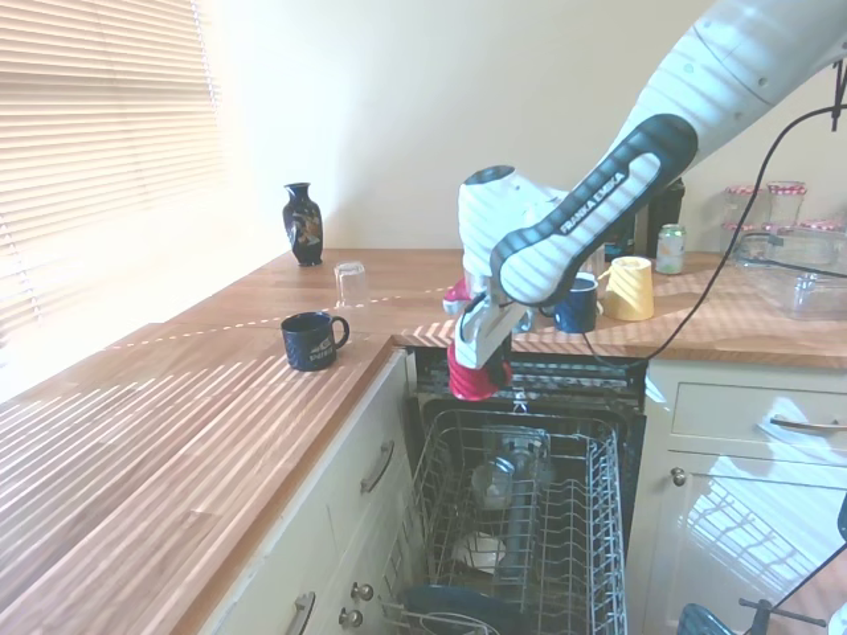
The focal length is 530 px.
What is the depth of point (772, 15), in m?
0.434
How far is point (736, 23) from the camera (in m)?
0.450
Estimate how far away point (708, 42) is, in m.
0.466
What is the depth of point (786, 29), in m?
0.434
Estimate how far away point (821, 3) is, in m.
0.422
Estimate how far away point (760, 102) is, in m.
0.476
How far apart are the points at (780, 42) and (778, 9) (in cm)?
2.5
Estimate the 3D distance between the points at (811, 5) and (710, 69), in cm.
7.9
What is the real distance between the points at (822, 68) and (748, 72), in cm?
5.9
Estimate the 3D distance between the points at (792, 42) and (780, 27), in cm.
1.7
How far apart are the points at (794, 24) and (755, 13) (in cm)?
3.2
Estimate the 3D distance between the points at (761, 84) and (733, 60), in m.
0.033
